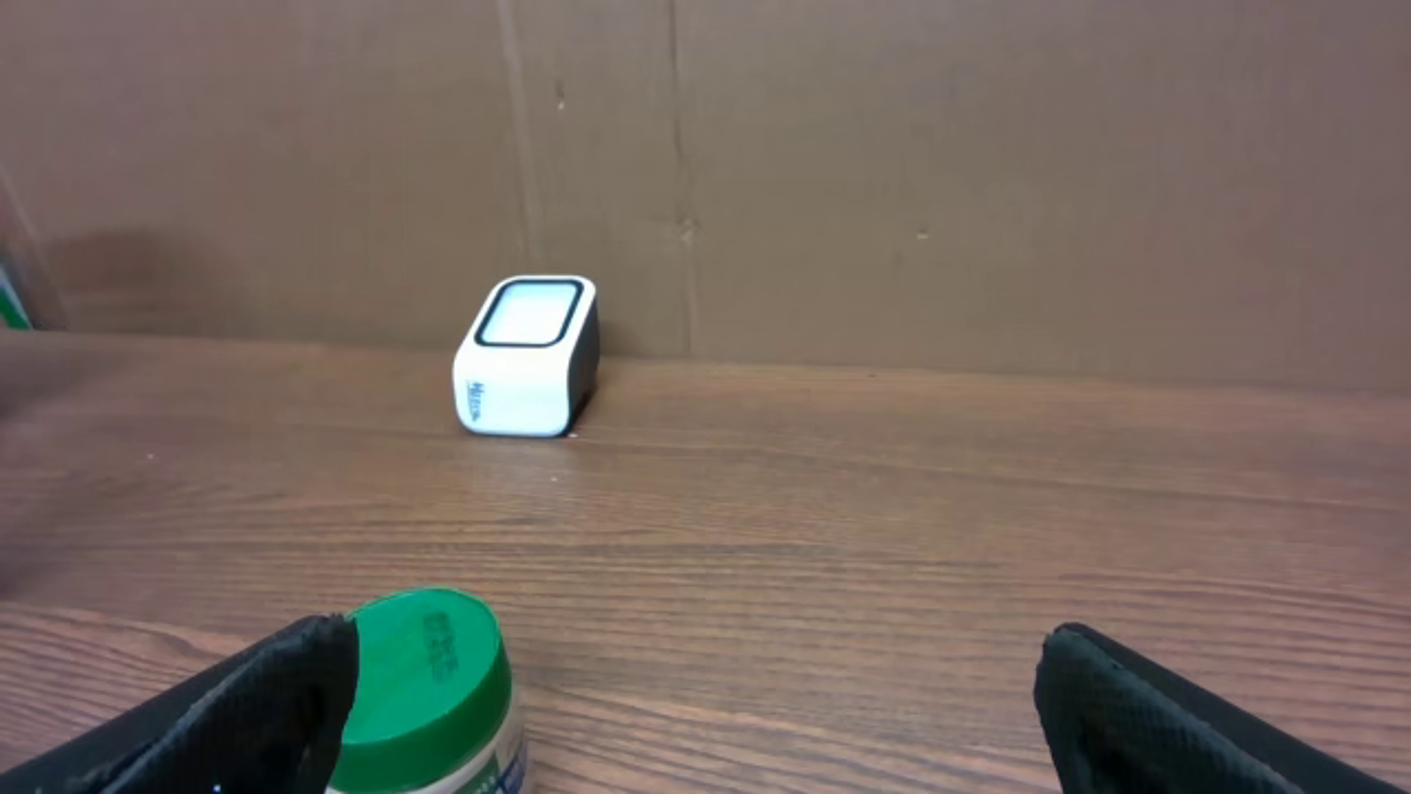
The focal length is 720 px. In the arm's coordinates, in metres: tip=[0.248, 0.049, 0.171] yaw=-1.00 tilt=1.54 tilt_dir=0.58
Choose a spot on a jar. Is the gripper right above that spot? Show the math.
Jar: pixel (431, 684)
Spot straight below the gripper: below the image
Gap right in the image ≈ -0.090 m
Gap up in the image ≈ 0.089 m
Image right, in the arm's axes = (cos(yaw), sin(yaw)) = (cos(-1.00), sin(-1.00)) = (0.540, -0.841)
Image up, in the arm's axes = (-sin(yaw), cos(yaw)) = (0.841, 0.540)
Move = gap right * image right + gap up * image up = -0.090 * (0.540, -0.841) + 0.089 * (0.841, 0.540) = (0.026, 0.124) m
Goal = tip + move = (0.248, 0.049) + (0.026, 0.124) = (0.274, 0.173) m
Distance to move = sqrt(0.026^2 + 0.124^2) = 0.127 m
Lined up (within 0.02 m)? 0.127 >= 0.02, so no
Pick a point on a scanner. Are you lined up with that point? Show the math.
Scanner: pixel (532, 358)
Spot straight below the gripper: below the image
Gap right in the image ≈ -0.130 m
Gap up in the image ≈ 0.401 m
Image right, in the arm's axes = (cos(yaw), sin(yaw)) = (cos(-1.00), sin(-1.00)) = (0.540, -0.841)
Image up, in the arm's axes = (-sin(yaw), cos(yaw)) = (0.841, 0.540)
Move = gap right * image right + gap up * image up = -0.130 * (0.540, -0.841) + 0.401 * (0.841, 0.540) = (0.267, 0.326) m
Goal = tip + move = (0.248, 0.049) + (0.267, 0.326) = (0.515, 0.375) m
Distance to move = sqrt(0.267^2 + 0.326^2) = 0.421 m
Lined up (within 0.02 m)? 0.421 >= 0.02, so no
